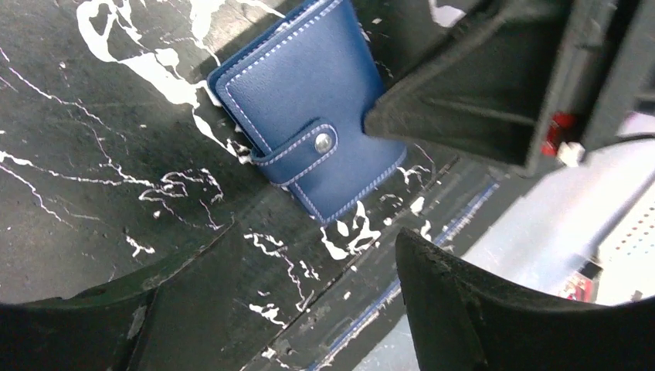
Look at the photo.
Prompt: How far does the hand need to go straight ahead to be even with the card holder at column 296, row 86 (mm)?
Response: 49 mm

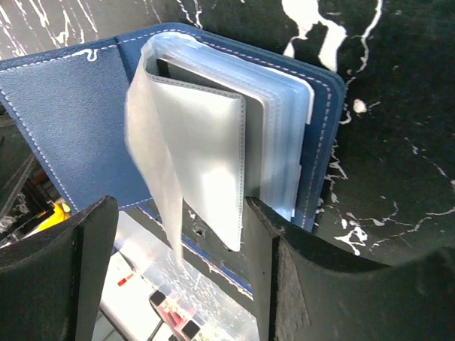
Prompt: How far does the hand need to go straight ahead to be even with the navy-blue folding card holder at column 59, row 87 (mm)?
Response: 36 mm

